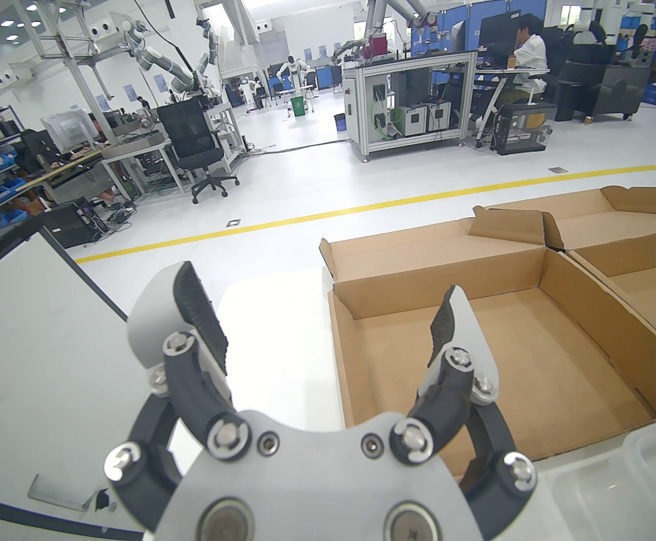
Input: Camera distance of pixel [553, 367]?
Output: 26.6 centimetres, roughly.
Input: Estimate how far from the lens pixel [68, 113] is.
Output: Roughly 286.0 centimetres from the viewpoint.
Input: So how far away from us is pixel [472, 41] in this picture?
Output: Somewhere near 259.5 centimetres.
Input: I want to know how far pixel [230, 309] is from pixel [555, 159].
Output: Looks like 329.8 centimetres.
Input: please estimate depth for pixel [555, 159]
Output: 223.9 centimetres, roughly.
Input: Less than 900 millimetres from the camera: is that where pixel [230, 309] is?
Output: Yes.
